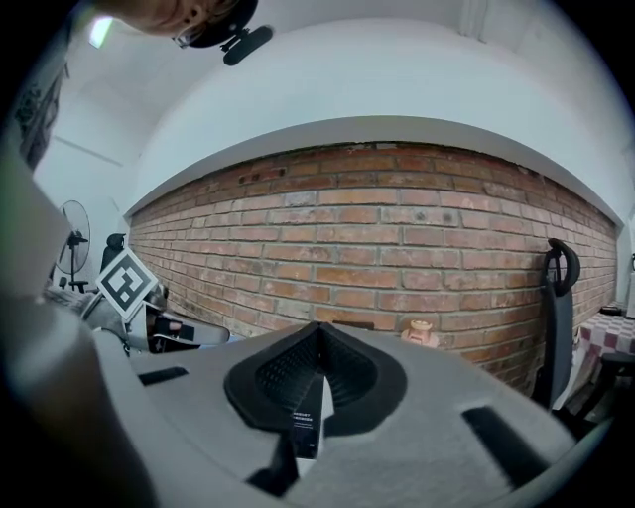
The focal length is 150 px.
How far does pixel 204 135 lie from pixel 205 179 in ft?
0.753

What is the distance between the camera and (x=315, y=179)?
46.8 cm

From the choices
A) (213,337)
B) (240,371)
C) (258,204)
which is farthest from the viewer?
(258,204)

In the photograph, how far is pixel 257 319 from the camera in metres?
0.473

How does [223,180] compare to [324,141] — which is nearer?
[324,141]

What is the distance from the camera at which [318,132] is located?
37.2 cm

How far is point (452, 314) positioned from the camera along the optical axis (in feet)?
1.025

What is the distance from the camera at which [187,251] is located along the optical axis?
63.0 cm

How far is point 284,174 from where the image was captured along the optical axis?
506 millimetres

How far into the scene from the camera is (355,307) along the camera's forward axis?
392 millimetres

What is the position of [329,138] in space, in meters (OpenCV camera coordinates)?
(0.036, -0.341, 0.394)

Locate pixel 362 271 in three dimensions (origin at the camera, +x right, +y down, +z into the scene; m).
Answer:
(0.122, 0.057, 0.398)

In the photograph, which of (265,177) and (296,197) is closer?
(296,197)

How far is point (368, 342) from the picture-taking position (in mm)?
76

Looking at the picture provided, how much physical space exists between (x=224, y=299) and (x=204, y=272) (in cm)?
17.0

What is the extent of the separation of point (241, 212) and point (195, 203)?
1.250ft

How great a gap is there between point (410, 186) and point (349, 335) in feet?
1.504
